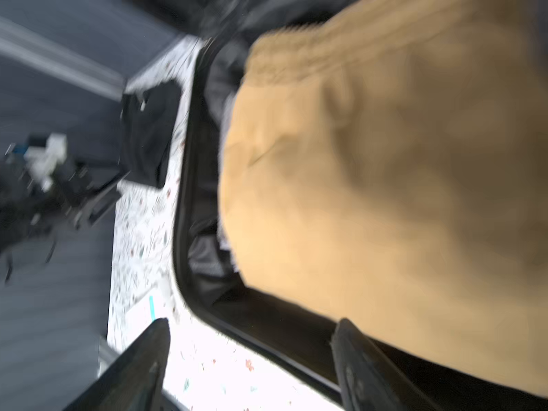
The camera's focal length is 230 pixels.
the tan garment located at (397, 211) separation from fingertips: 4.4 inches
